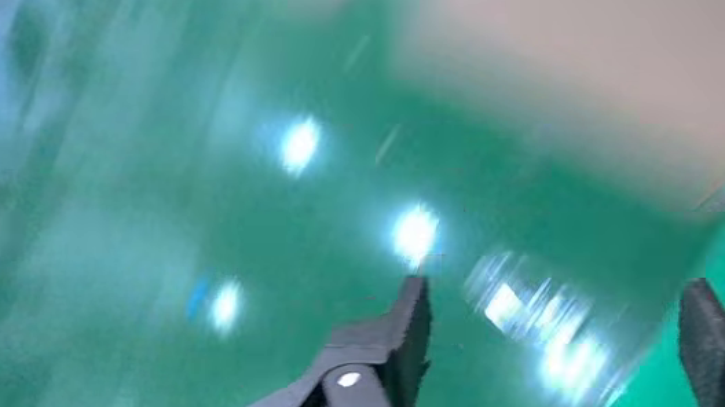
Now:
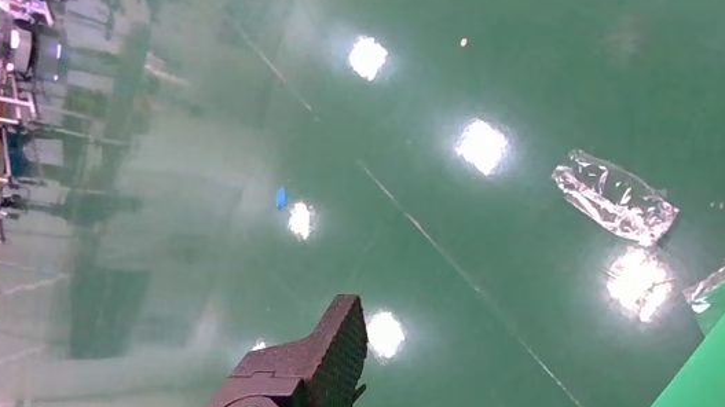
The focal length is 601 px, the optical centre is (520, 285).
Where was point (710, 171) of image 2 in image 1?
[603, 267]
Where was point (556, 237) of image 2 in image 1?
[470, 324]
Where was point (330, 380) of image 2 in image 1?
on the gripper
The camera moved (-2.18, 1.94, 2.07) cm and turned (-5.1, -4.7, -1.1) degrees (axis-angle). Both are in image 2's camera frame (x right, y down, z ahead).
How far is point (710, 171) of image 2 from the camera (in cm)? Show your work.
Same point in image 1: (603, 267)
Lens distortion: small
Without the rotation = (603, 267) rotated by (5.1, 4.7, 1.1) degrees = (656, 215)
Disparity in x = 656 - 710 = -54 px
Pixels from centre = 656 - 520 = 136 px
Depth = (focal length × move right - pixels from centre × move ahead) / disparity = (601 × (-2.18) - 136 × 2.07) / (-54) = (-1310.18 - 281.52) / (-54) = -1591.7 / (-54) = 29.5 cm
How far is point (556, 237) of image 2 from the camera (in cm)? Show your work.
Same point in image 1: (470, 324)
Lens distortion: small
Without the rotation = (470, 324) rotated by (5.1, 4.7, 1.1) degrees = (519, 270)
Disparity in x = 519 - 556 = -37 px
Pixels from centre = 519 - 520 = -1 px
Depth = (focal length × move right - pixels from centre × move ahead) / disparity = (601 × (-2.18) - (-1) × 2.07) / (-37) = (-1310.18 - (-2.07)) / (-37) = -1308.11 / (-37) = 35.4 cm
